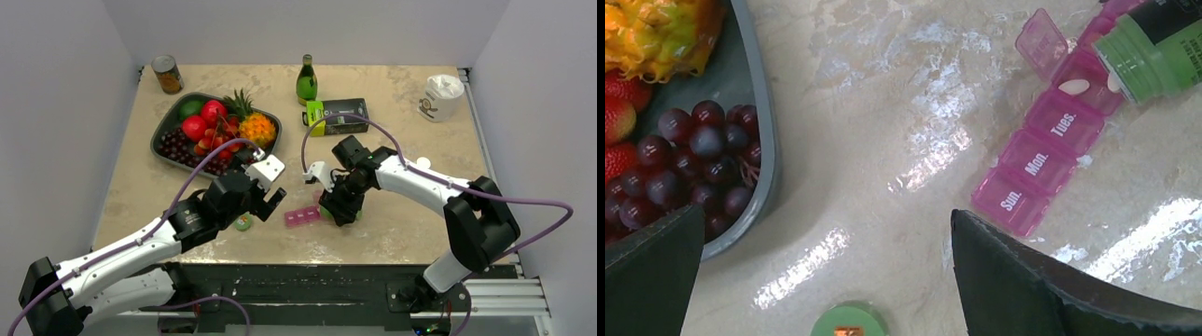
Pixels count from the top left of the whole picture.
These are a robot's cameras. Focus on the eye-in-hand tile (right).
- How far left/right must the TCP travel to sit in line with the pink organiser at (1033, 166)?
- right 4.6 in
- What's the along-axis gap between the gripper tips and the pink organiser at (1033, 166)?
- 3.1 in
